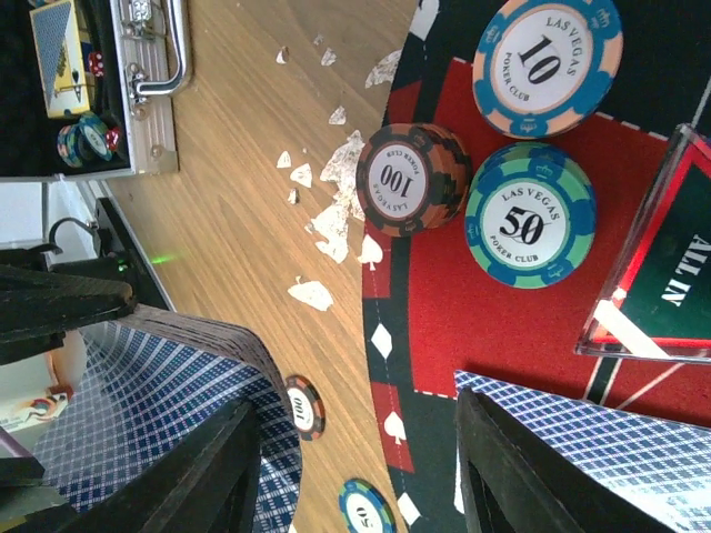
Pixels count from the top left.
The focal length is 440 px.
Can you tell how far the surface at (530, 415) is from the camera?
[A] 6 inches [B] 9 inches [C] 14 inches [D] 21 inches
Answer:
[A] 6 inches
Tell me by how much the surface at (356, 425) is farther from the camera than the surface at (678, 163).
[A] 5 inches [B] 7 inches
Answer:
[A] 5 inches
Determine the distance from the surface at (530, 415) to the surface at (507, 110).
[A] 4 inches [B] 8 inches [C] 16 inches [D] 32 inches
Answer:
[A] 4 inches
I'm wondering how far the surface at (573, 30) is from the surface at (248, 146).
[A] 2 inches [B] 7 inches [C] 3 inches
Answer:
[B] 7 inches
